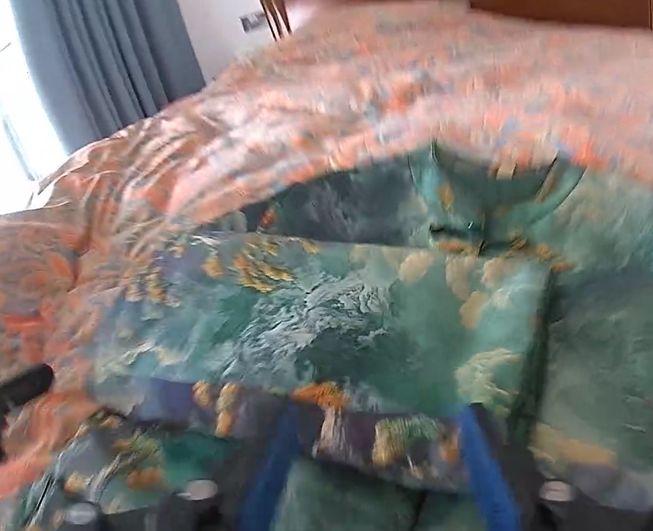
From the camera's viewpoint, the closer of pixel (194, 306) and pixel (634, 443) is pixel (634, 443).
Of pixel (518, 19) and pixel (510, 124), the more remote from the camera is pixel (518, 19).
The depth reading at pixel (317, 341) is 23.6 cm.
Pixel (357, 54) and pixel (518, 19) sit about 69.6 cm from each other.
